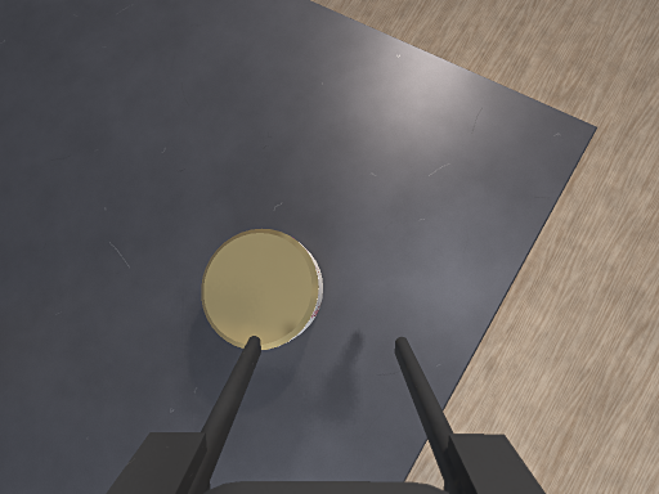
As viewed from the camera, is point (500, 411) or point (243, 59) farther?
point (500, 411)

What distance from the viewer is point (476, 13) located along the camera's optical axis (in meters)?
1.060

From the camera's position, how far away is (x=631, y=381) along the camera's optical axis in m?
0.828

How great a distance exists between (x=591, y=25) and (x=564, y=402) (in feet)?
3.919

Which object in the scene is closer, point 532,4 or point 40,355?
point 40,355

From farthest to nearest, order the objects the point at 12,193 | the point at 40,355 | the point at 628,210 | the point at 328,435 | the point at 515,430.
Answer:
the point at 628,210
the point at 515,430
the point at 12,193
the point at 40,355
the point at 328,435

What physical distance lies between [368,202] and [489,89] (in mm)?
141

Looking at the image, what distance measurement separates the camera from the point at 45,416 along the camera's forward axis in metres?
0.246

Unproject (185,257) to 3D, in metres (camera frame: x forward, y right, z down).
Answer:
(0.257, -0.121, 0.009)

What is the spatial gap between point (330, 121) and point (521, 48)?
113.8 centimetres

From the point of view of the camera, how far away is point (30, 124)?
0.295 metres

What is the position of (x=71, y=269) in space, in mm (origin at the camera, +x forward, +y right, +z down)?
(265, -224, 20)

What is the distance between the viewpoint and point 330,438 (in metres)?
0.223

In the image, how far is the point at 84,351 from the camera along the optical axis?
25.2 centimetres

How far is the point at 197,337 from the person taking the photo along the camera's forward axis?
0.803 ft

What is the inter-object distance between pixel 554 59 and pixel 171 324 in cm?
133.5

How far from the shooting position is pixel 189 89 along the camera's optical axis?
285mm
